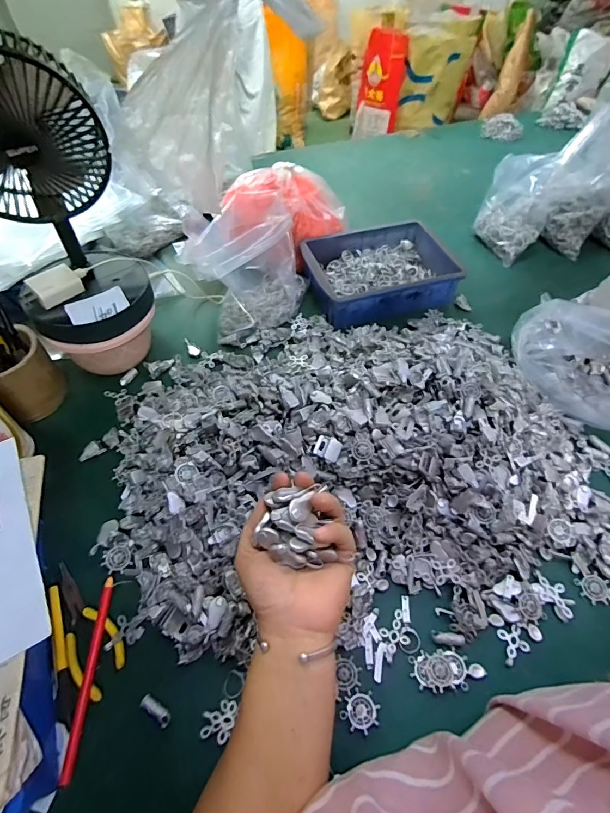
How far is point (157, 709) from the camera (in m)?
0.360
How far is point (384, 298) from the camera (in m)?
0.670
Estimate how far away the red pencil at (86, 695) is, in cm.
37.6
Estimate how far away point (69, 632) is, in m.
0.400
